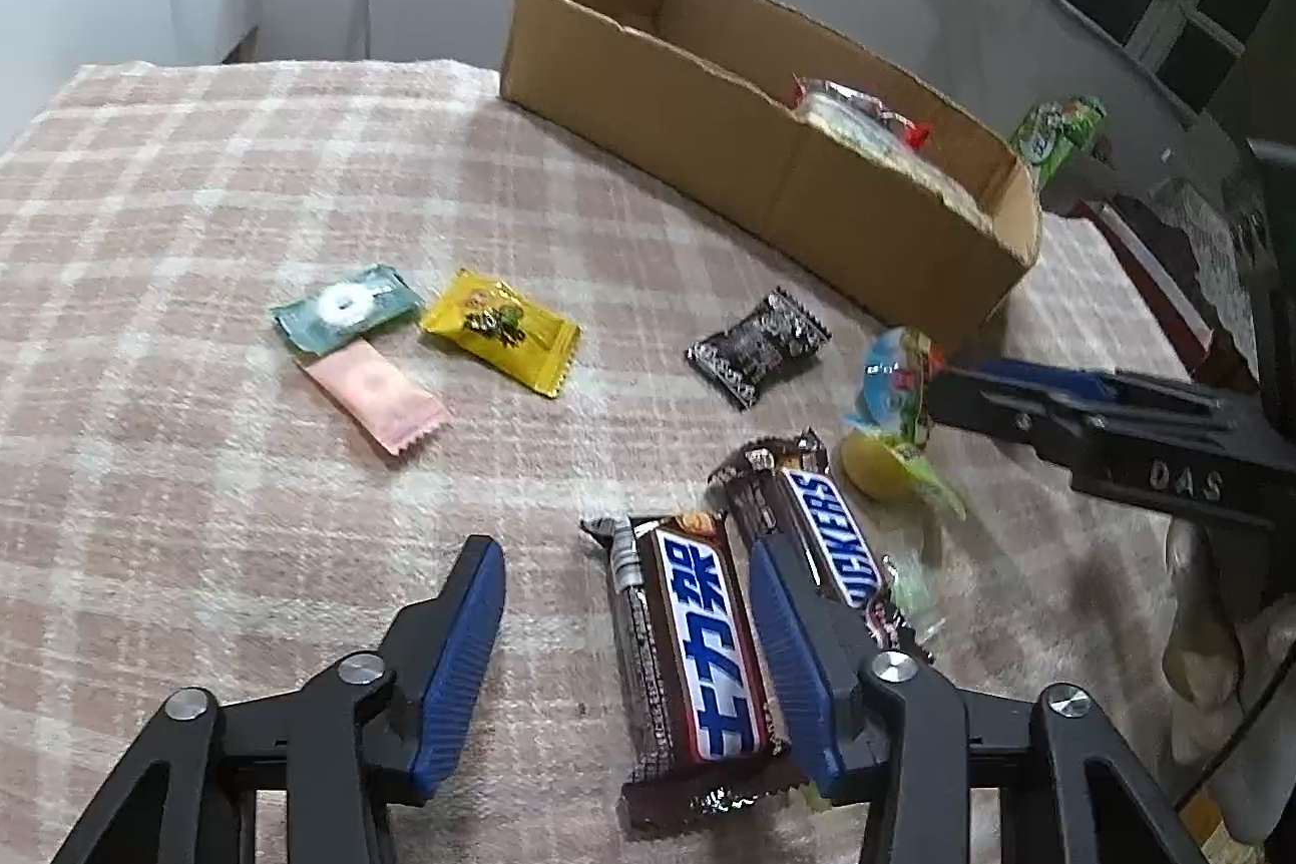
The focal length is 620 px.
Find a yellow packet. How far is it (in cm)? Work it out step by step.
Pixel: (480, 315)
Endpoints: (442, 294), (569, 363)
Apparent span = sqrt((569 - 442)^2 + (363 - 294)^2) = 145 px
Real span: about 4.6 cm
Depth = focal length * real span / apparent span = 620 * 4.6 / 145 = 19.7 cm
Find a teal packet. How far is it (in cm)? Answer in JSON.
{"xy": [319, 324], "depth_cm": 16.9}
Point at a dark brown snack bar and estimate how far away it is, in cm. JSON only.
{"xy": [709, 753], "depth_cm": 11.1}
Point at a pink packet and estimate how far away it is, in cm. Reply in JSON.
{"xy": [364, 382], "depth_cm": 16.2}
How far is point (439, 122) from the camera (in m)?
0.253
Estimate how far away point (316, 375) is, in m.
0.161
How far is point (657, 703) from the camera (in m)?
0.120
